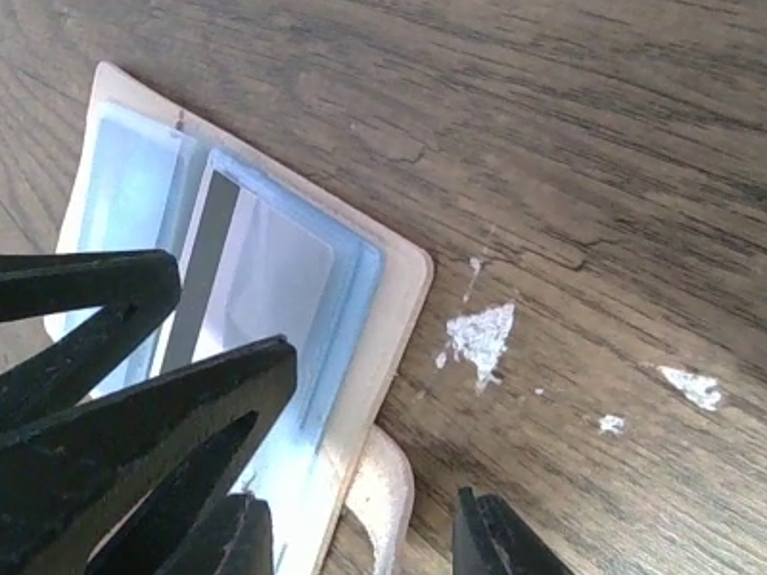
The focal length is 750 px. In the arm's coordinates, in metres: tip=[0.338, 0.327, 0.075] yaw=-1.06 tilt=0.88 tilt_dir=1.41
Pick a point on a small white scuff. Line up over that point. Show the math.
Small white scuff: at (478, 336)
Where the gripper would land: (581, 471)
Gap right in the image ≈ -0.022 m
Gap up in the image ≈ 0.025 m
Image right, in the arm's axes = (cos(yaw), sin(yaw)) = (cos(-1.06), sin(-1.06)) = (0.489, -0.872)
Image up, in the arm's axes = (-sin(yaw), cos(yaw)) = (0.872, 0.489)
Move = gap right · image right + gap up · image up = -0.022 · (0.489, -0.872) + 0.025 · (0.872, 0.489) = (0.011, 0.031) m
Goal = tip + move = (0.338, 0.327) + (0.011, 0.031) = (0.349, 0.358) m
Length of the move = √(0.011² + 0.031²) = 0.033 m
Lined up to begin with (within 0.02 m)? 0.033 ≥ 0.02, so no
